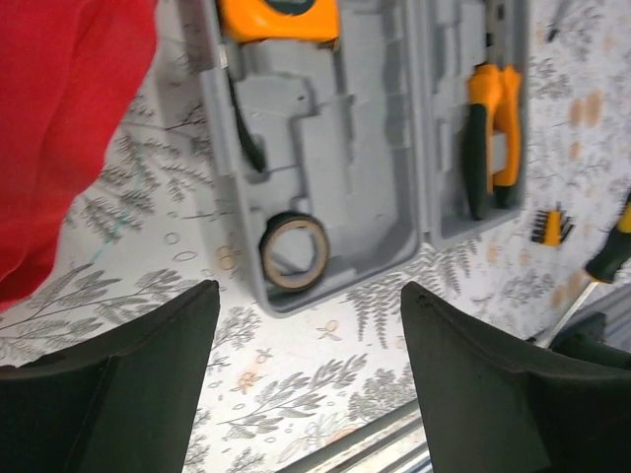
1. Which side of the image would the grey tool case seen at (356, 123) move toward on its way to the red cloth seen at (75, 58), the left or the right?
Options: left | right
left
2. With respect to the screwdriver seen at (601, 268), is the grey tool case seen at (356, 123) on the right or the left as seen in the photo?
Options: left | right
left
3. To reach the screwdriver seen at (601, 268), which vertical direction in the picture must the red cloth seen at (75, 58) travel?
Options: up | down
down
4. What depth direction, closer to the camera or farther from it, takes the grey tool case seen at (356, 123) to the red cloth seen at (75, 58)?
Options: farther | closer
closer
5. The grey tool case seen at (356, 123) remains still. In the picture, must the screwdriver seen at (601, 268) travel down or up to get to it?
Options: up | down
up
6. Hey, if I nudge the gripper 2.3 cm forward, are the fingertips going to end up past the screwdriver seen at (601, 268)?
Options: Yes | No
No
